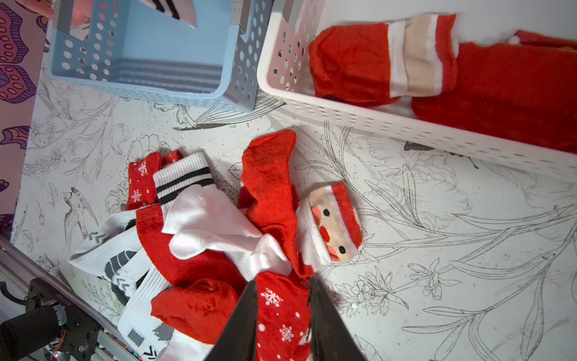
Input: Pushing the white basket at [489, 20] rightward: does that bring it nearer the image centre?
a. no
b. yes
Output: a. no
Input: For the plain red soft fabric sock at [197, 309] to come late in a sideways sweep across the picture, which side should the sweep start on, left or right?
a. right
b. left
Output: a. right
Input: If this photo were flipped top-to-bottom, on which side would the plain red soft fabric sock at [197, 309] appear, left or right?
a. right
b. left
Output: b. left
